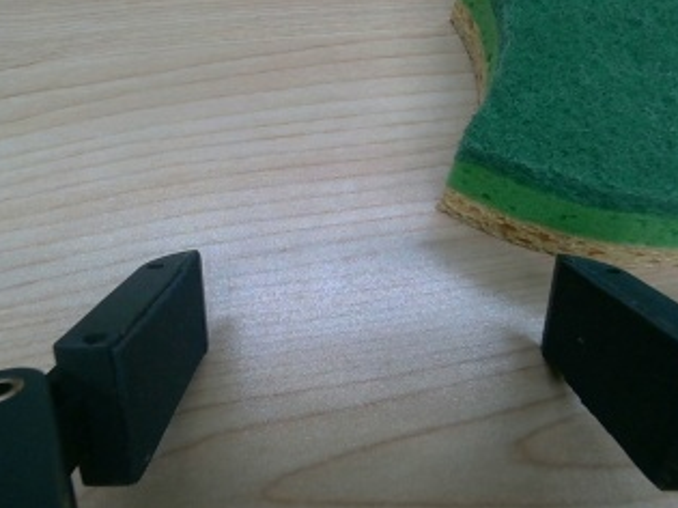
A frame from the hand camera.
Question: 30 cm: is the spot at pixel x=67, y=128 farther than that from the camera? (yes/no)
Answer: No

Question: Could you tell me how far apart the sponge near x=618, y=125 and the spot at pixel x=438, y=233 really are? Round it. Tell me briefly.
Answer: 5 cm

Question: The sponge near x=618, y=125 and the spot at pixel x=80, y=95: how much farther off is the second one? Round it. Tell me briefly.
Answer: That's about 4 cm.

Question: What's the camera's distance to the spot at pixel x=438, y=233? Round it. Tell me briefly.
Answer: Looks like 12 cm.

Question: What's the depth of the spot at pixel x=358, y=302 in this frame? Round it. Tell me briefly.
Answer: About 11 cm.

